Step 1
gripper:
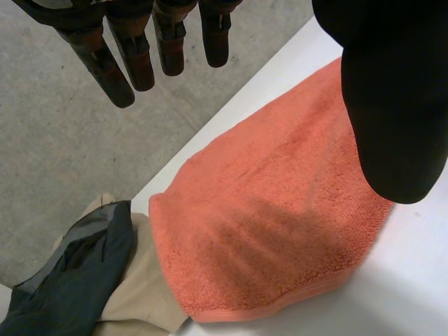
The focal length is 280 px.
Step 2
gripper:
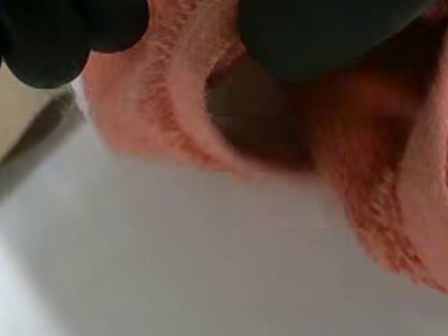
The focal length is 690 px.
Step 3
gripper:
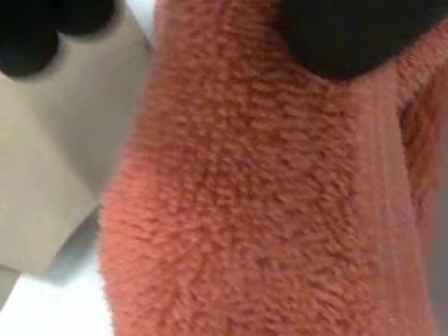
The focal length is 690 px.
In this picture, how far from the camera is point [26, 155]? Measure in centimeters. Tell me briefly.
Estimated at 20.9 cm.

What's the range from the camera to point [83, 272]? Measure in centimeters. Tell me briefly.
Roughly 20.3 cm.

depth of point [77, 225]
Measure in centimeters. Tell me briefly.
I'd say 20.7 cm.

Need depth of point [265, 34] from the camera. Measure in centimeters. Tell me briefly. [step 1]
Its depth is about 79.4 cm.

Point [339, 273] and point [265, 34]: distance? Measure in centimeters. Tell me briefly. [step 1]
That's roughly 75.8 cm.

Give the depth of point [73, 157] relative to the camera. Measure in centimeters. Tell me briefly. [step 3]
Estimated at 20.3 cm.

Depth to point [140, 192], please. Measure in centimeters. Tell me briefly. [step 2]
Depth: 20.2 cm.

